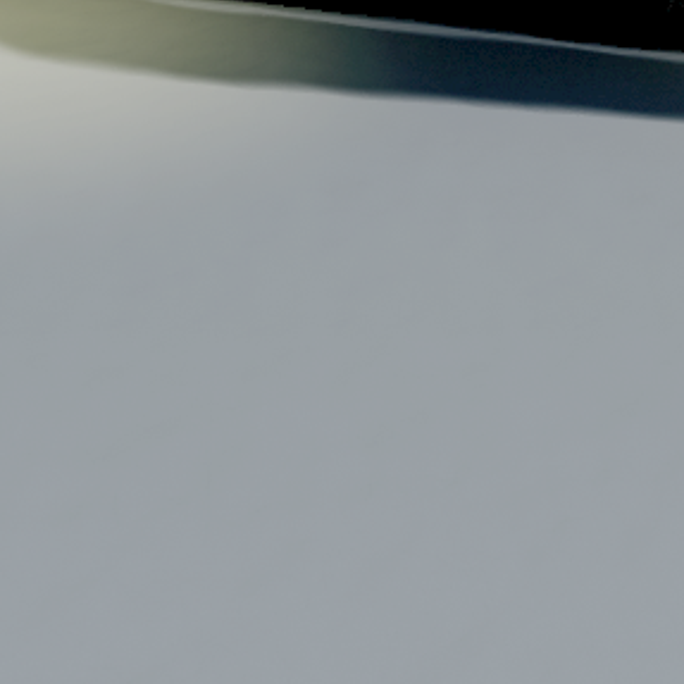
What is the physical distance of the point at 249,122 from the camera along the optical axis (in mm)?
3344

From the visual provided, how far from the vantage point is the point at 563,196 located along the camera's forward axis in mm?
3142

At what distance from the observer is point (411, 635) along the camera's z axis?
1.64m

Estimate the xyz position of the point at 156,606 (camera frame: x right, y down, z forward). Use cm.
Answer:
(-35, 52, 167)

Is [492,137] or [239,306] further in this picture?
[492,137]

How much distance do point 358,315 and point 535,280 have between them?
2.25 ft

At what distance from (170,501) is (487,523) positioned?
74 cm

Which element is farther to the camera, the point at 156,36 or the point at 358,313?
the point at 156,36

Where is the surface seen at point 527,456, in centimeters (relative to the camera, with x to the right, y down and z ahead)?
(51, 30, 202)

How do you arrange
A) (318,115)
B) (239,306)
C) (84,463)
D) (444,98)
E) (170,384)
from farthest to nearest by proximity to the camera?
(444,98) → (318,115) → (239,306) → (170,384) → (84,463)

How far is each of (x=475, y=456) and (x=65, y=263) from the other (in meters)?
1.40

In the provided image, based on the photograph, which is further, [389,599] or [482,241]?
[482,241]

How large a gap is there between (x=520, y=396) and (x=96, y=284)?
1.31 metres

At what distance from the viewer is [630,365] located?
7.61ft

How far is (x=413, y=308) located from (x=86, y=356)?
3.10 ft

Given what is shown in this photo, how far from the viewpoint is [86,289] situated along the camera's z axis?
2.41 meters

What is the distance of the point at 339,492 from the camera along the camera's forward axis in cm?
190

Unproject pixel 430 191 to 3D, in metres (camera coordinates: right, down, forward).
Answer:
(0.37, -0.62, 3.07)

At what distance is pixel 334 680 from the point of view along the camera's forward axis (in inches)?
61.4

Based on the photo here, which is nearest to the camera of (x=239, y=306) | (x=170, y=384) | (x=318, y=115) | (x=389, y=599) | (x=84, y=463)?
(x=389, y=599)

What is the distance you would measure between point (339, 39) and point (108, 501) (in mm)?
3224

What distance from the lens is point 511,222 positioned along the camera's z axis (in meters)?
2.92

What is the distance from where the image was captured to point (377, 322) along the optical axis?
2.39 metres
